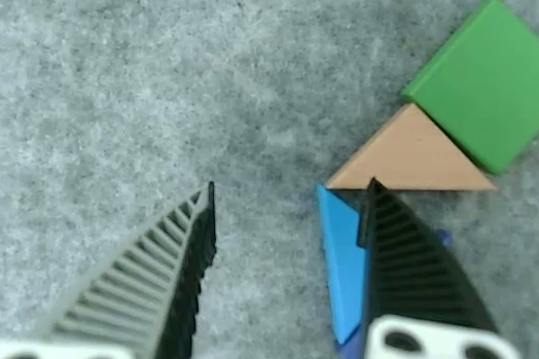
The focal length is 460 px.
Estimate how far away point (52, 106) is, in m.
0.138
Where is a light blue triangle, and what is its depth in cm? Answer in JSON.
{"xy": [342, 247], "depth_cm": 13.4}
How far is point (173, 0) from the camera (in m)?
0.135
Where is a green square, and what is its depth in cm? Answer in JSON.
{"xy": [494, 82], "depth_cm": 12.7}
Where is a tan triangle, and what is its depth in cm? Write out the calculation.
Location: (411, 159)
Endpoints: (409, 189), (410, 102)
Apparent size = sqrt((410 - 409)^2 + (189 - 102)^2) = 87 px
Physical size: about 2.4 cm
Depth = focal length * physical size / apparent size = 460 * 2.4 / 87 = 12.7 cm
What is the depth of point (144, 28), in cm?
13.6
